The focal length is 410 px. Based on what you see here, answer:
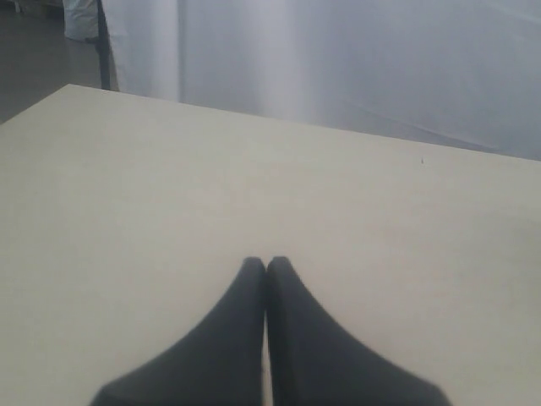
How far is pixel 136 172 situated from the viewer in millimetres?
499

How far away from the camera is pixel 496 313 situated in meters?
0.389

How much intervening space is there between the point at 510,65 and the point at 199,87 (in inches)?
27.02

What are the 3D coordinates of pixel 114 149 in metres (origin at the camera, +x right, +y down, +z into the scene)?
(-0.199, -0.045, 0.538)

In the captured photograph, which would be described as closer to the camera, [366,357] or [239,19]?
[366,357]

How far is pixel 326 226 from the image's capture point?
466mm

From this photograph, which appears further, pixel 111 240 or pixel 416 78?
pixel 416 78

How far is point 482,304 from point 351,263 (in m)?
0.125

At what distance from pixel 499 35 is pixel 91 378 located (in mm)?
976

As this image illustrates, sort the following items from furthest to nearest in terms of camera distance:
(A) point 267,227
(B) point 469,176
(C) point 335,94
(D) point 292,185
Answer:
1. (C) point 335,94
2. (B) point 469,176
3. (D) point 292,185
4. (A) point 267,227

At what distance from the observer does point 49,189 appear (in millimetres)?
444

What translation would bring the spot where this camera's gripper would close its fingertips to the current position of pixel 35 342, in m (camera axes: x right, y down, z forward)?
(-0.163, 0.078, 0.172)

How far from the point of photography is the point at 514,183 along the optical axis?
0.640 m

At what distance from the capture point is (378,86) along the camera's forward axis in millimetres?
959

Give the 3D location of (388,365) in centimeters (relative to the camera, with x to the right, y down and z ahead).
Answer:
(1.8, 2.7, 6.3)

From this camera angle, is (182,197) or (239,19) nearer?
(182,197)

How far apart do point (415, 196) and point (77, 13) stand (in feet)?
9.653

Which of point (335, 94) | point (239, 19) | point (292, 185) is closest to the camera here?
point (292, 185)

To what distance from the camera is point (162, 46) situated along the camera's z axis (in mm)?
851

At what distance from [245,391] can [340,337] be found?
0.026m

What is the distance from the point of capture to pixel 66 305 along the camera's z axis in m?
0.322

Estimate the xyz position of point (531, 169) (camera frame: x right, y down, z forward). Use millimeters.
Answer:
(436, -25, 700)

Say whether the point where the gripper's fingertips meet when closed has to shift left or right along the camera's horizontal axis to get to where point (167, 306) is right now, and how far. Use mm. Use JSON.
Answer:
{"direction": "left", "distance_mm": 83}

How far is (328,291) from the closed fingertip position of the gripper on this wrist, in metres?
0.271

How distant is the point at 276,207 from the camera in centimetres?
48.1

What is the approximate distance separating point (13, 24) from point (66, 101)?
3327 millimetres

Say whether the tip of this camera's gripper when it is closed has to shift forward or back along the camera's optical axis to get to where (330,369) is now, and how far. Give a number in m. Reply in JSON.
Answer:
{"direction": "back", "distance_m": 0.057}
